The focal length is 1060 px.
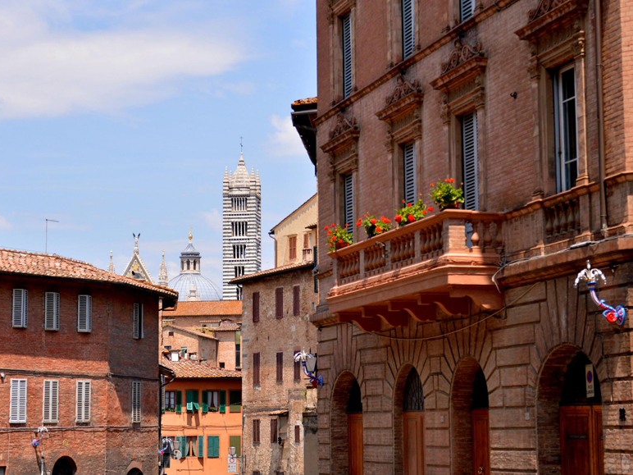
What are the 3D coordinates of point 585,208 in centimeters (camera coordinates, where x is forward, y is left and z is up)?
(1632, -414, 44)

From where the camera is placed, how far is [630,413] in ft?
49.4

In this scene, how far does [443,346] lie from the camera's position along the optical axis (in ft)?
69.9

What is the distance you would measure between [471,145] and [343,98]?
23.6 feet

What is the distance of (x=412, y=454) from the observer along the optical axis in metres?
22.9

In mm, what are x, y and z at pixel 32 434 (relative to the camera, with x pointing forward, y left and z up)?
(42777, 11561, -8009)

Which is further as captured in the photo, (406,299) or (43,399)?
(43,399)

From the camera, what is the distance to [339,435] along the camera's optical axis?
2681cm

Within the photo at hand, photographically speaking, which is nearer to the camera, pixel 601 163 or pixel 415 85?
pixel 601 163

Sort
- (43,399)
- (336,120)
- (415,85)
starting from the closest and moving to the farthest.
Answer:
1. (415,85)
2. (336,120)
3. (43,399)

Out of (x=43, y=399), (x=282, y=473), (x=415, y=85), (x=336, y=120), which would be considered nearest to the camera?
(x=415, y=85)

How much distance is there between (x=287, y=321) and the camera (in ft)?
207

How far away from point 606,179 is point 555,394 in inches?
154

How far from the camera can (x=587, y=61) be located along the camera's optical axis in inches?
656

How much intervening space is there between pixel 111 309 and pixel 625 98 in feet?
111

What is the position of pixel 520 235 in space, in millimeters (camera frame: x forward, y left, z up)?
(18313, -3521, 43)

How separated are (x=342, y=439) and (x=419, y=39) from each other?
1034 cm

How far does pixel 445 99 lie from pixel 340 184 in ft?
21.0

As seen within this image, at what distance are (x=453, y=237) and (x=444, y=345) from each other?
11.3ft

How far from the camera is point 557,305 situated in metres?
17.1

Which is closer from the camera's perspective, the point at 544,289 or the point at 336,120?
the point at 544,289

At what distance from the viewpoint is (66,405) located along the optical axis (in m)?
44.0

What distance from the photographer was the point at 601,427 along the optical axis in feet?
54.6
